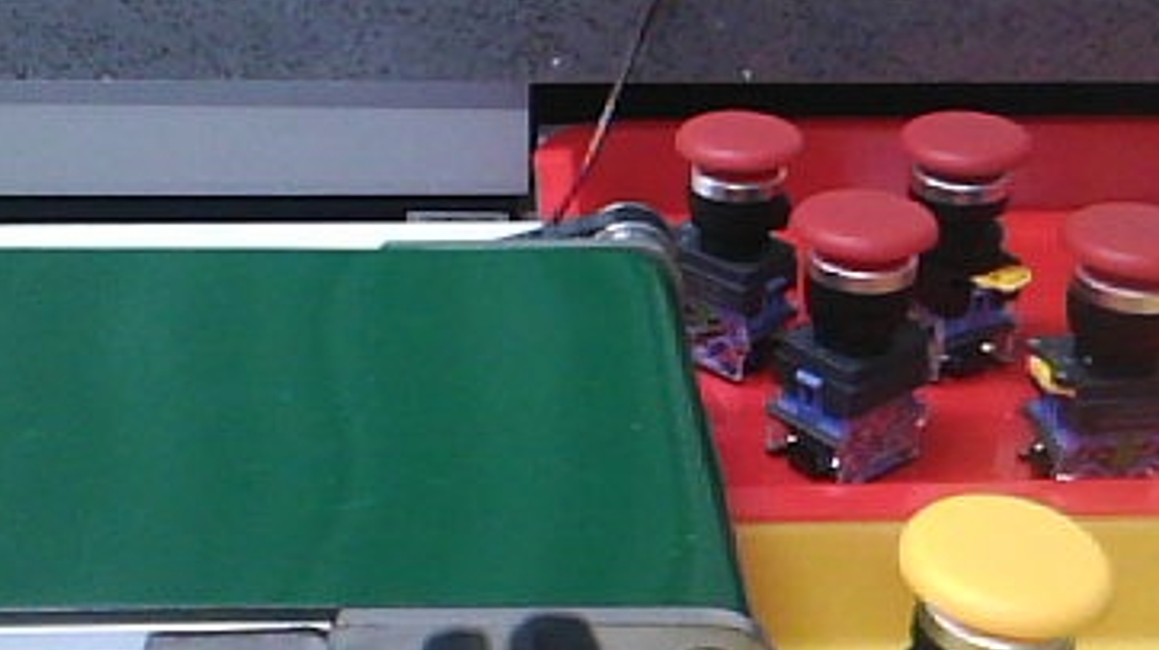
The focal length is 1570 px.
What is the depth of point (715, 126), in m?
0.47
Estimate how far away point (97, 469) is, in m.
0.33
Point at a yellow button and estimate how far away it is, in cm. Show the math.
Location: (997, 561)
Edges: (901, 566), (1109, 566)
Size in the image = 1109 - 901 = 208 px
Physical size: about 3.6 cm
Depth = focal length * physical size / size in the image = 1570 * 3.6 / 208 = 27.2 cm
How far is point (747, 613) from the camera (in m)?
0.29
